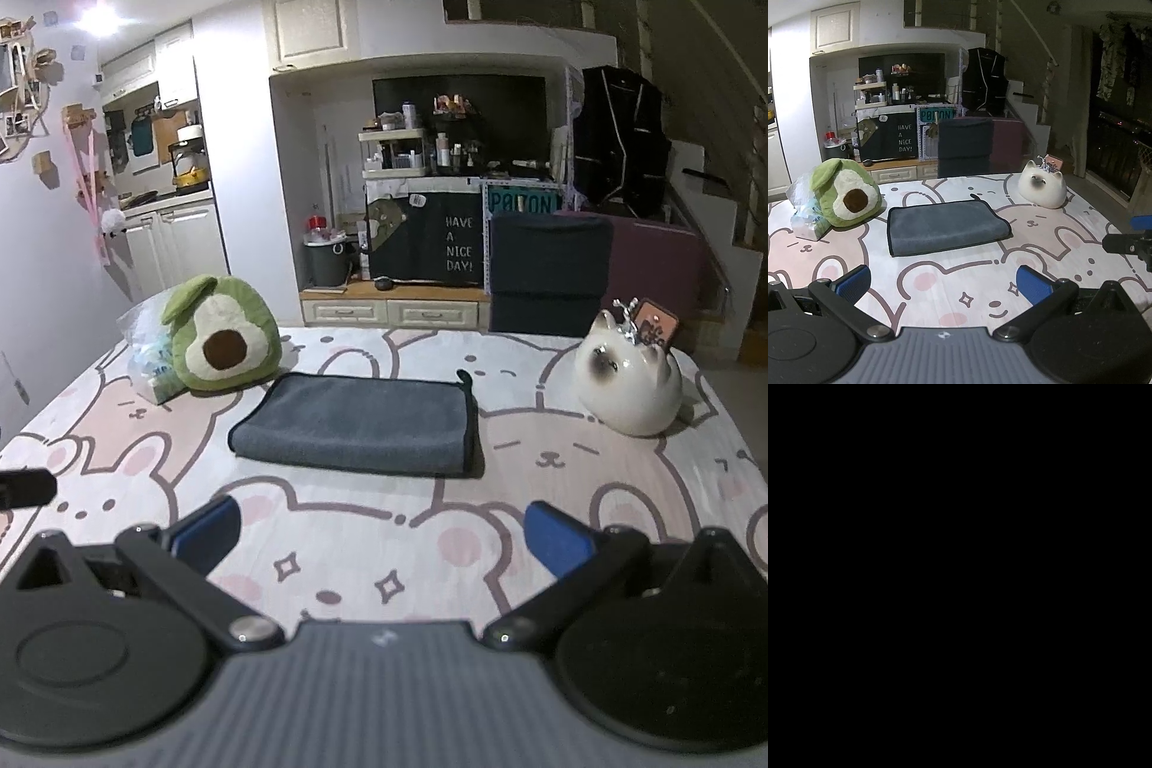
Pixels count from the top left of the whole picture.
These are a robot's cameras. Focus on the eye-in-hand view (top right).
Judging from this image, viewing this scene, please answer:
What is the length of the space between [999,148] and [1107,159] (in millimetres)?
1624

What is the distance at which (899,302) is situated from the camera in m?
0.35

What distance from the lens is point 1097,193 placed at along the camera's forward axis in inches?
95.19

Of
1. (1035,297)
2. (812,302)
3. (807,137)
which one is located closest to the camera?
(812,302)

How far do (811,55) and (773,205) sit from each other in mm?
1632

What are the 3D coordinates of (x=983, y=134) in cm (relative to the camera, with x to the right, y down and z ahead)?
(15.4, -37.9, 141.0)

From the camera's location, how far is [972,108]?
206.3cm

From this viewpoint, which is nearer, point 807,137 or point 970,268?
point 970,268

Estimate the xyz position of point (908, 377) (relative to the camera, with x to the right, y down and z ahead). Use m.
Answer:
(-0.011, 0.042, 0.036)

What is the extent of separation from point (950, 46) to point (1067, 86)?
5.705 feet

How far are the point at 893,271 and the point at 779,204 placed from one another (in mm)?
559

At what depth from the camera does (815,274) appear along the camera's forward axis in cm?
37.9

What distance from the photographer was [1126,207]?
2.15 metres

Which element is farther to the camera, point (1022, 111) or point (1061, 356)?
point (1022, 111)

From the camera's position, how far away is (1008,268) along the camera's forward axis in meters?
0.44

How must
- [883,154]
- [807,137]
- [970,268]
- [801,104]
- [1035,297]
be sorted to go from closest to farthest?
[1035,297] → [970,268] → [801,104] → [807,137] → [883,154]

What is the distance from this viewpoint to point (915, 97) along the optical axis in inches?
84.12

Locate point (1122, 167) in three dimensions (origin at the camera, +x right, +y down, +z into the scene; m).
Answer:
(2.060, -0.368, 2.234)

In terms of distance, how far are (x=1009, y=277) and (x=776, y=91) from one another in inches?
92.81

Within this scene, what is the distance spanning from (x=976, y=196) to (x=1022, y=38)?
84.09 inches

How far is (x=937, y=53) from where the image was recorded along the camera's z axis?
82.55 inches

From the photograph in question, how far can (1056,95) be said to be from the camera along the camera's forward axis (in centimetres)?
260.6
